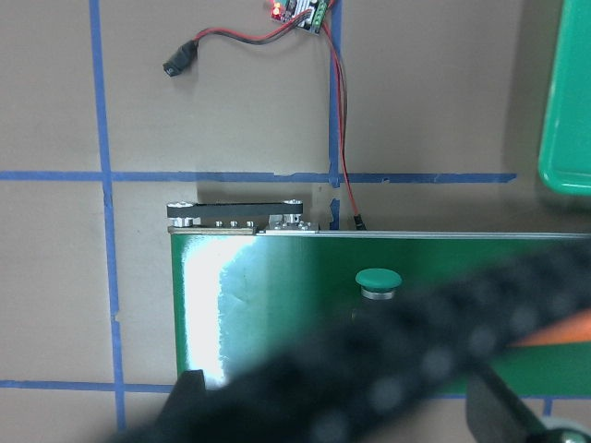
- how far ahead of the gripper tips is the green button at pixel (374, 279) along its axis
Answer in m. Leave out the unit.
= 0.210
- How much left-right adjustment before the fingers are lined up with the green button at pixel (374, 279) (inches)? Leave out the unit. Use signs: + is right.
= 2.0
